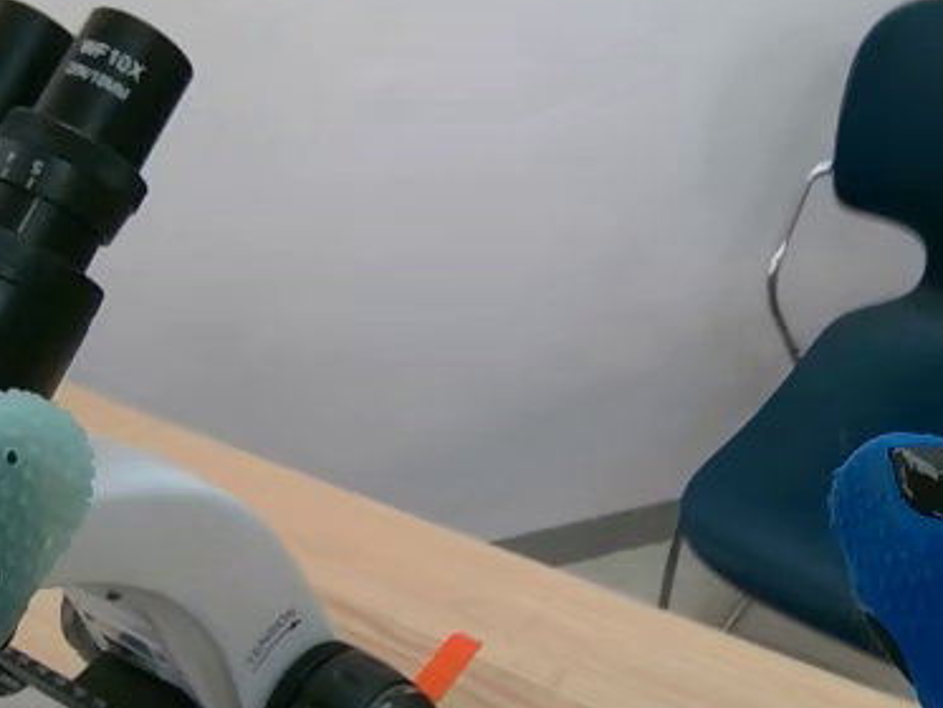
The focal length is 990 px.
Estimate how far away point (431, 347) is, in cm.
126.5
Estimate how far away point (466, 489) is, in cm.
144.0
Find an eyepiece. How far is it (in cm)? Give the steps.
Pixel: (69, 155)
Edge pixels: (33, 237), (141, 20)
Span in pixels = √((141 - 33)² + (237 - 20)²) = 242 px
True span ≈ 5.9 cm
Depth = focal length · true span / span in pixels = 990 · 5.9 / 242 = 24.1 cm
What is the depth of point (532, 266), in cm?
121.3
